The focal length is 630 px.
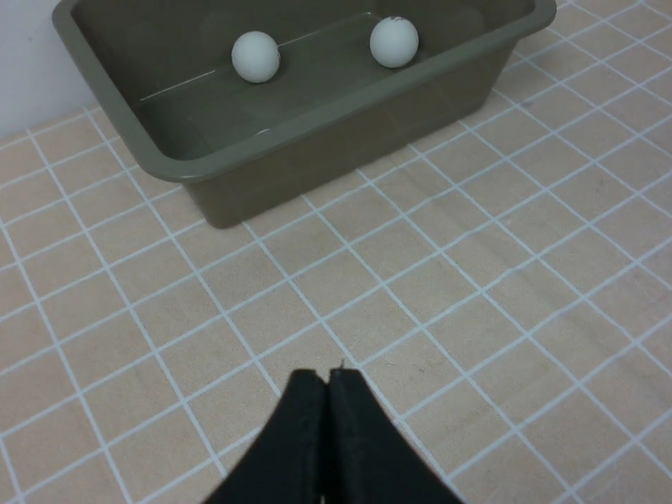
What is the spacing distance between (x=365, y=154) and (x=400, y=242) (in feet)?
0.240

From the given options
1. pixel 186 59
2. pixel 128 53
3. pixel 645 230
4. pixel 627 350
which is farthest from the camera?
pixel 186 59

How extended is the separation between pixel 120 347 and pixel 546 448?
25.1 cm

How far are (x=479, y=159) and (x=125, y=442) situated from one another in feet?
1.023

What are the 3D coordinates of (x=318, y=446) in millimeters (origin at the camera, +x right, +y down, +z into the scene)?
(-2, 27, 88)

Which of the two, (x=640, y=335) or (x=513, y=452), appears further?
(x=640, y=335)

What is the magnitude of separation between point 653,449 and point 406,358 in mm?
137

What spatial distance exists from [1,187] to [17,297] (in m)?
0.108

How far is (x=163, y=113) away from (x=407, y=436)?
32.7 centimetres

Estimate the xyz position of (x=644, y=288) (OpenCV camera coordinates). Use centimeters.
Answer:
(19.2, 2.3, 40.3)

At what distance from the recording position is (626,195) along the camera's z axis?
17.79 inches

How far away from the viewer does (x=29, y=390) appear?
0.365 m

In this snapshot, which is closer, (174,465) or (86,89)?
(174,465)

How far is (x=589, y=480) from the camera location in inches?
13.02

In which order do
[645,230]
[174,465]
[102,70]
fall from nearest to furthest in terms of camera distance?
[174,465], [102,70], [645,230]

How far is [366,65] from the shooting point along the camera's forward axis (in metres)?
0.549

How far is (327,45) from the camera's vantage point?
0.568 metres

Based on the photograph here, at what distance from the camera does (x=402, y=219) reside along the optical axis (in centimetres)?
44.2

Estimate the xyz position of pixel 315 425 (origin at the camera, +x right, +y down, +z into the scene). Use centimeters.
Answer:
(-0.3, 2.5, 9.2)

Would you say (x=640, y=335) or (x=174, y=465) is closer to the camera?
(x=174, y=465)

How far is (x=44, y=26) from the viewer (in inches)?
18.47

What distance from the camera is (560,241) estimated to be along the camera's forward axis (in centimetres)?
42.7

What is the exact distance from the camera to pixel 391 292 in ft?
1.324
